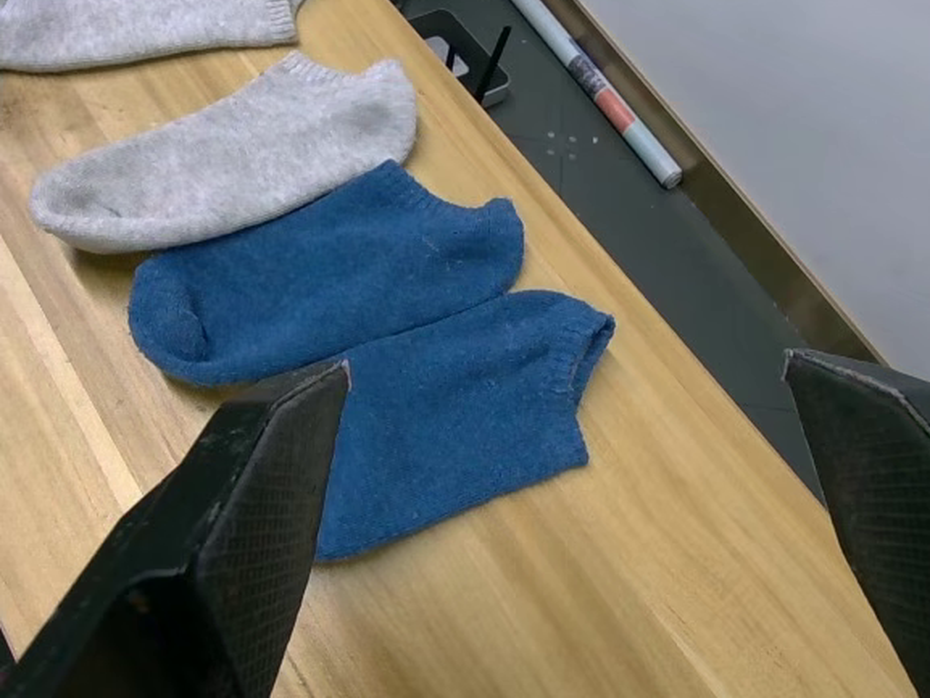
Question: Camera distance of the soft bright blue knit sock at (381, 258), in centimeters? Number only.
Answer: 30.0

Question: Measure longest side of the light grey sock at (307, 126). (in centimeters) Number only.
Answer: 18.8

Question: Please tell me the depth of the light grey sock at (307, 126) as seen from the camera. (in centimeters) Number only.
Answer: 33.2

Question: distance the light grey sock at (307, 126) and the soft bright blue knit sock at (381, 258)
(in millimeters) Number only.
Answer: 93

